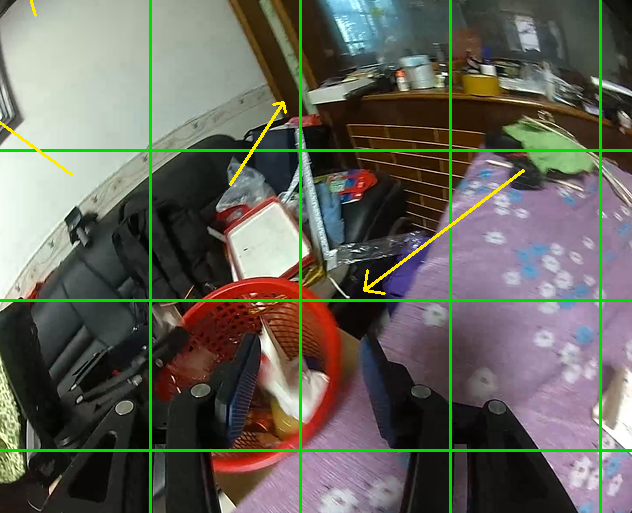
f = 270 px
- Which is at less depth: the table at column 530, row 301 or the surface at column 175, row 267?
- the table at column 530, row 301
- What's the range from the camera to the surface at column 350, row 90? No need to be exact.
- around 31 inches
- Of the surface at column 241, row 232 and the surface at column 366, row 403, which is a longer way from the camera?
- the surface at column 241, row 232
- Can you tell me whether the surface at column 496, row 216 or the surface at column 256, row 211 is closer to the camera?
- the surface at column 496, row 216
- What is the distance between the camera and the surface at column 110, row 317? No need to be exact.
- around 30 inches
